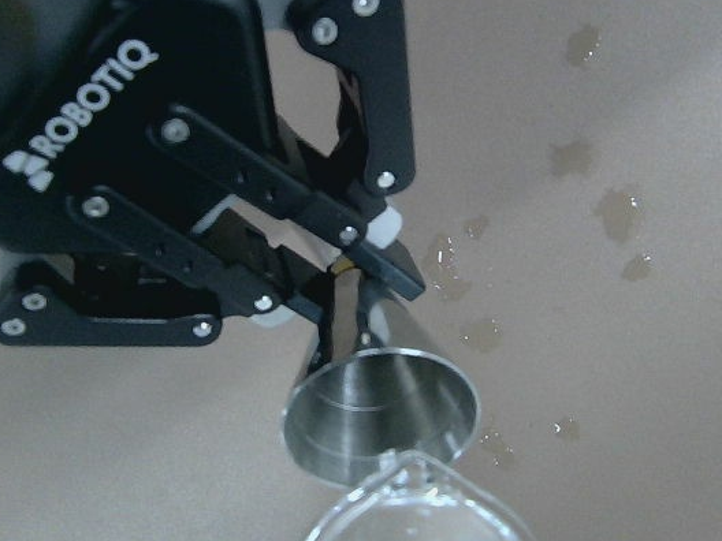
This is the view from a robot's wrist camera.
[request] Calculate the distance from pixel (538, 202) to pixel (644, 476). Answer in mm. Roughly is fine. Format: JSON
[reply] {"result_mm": 154}
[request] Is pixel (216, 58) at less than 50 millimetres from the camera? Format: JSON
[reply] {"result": false}
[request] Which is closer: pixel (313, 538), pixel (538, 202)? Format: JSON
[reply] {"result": "pixel (313, 538)"}
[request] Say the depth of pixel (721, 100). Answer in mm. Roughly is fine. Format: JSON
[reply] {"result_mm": 288}
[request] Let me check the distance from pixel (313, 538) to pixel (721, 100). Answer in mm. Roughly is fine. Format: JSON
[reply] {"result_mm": 271}
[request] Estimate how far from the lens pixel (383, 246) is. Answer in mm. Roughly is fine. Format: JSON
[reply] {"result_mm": 176}
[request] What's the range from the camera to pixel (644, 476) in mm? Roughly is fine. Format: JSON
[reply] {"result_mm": 331}
